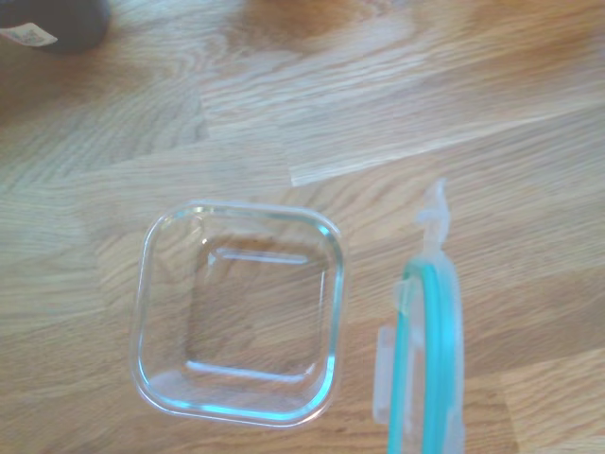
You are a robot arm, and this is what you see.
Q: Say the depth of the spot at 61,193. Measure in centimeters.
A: Its depth is about 41.7 centimeters.
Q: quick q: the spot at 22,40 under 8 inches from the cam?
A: No.
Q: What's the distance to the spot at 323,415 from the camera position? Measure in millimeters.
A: About 376 millimeters.
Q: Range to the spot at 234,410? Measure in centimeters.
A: The camera is 33.8 centimeters from the spot at 234,410.
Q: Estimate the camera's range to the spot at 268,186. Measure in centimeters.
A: The spot at 268,186 sits about 39.9 centimeters away.
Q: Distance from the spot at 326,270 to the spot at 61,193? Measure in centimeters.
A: About 20.2 centimeters apart.
